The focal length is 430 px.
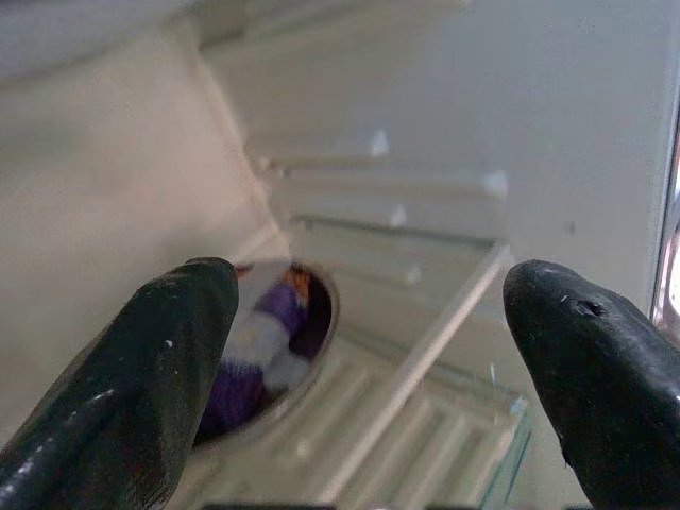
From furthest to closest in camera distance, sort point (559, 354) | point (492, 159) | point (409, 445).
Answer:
point (409, 445)
point (492, 159)
point (559, 354)

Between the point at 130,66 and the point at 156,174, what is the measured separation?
0.283 feet

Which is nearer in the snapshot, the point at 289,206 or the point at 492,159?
the point at 492,159

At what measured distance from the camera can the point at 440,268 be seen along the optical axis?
0.35 metres

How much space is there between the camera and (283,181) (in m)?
0.41

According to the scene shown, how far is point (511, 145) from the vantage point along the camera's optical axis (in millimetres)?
255

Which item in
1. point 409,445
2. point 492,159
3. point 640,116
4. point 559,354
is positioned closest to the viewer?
point 559,354

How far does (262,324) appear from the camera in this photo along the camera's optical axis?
263 mm

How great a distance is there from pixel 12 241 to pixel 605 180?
0.39 meters

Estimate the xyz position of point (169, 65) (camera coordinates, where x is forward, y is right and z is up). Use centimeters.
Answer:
(36.1, -14.6, 15.7)

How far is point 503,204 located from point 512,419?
20.4cm

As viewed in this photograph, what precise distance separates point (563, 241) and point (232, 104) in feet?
0.98

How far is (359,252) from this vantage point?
0.41 metres

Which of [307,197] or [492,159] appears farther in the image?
[307,197]

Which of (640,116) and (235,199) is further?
(235,199)

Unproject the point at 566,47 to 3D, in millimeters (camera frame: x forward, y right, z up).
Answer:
(208, 107, 99)

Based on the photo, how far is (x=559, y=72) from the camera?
0.710 ft

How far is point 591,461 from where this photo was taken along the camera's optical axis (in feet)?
0.23

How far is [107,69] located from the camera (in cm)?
33.0

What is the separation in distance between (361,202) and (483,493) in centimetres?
25.2

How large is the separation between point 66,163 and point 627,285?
397 mm

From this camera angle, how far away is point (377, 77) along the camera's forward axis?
28.3cm

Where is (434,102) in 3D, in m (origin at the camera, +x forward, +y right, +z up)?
(0.268, 0.056, 0.093)
